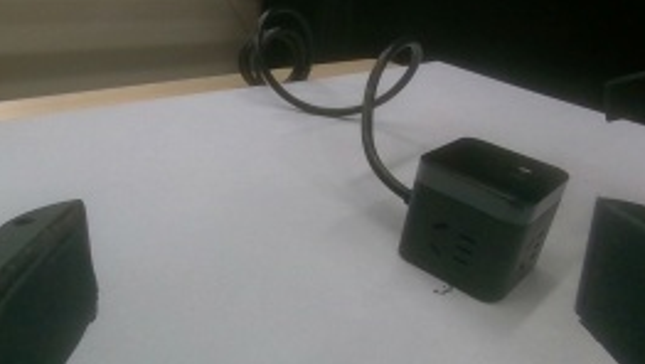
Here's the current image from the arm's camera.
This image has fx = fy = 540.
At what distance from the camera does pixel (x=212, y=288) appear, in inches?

Pixel (x=212, y=288) sits about 9.7 in away.

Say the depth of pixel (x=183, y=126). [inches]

It's roughly 16.4 in from the lens.

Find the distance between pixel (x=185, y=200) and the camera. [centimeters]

Approximately 31.6 cm.

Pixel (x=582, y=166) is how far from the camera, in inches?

It's roughly 17.7 in from the lens.

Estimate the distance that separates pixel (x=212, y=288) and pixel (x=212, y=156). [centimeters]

I get 14.9 cm.

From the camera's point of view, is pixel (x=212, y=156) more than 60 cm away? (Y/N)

N

